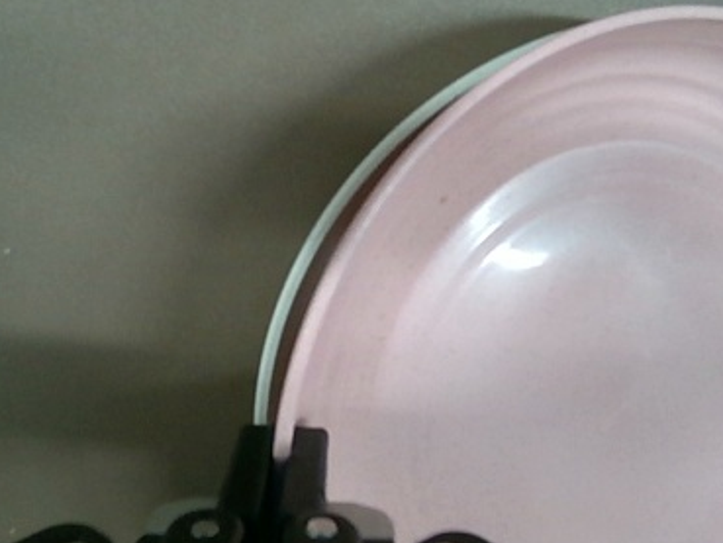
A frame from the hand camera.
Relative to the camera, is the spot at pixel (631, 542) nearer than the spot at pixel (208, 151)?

No.

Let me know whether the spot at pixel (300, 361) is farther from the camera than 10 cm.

Yes.

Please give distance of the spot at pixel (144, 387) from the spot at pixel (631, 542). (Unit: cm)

13.8 cm.

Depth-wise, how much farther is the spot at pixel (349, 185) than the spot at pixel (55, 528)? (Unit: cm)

6.5 cm.

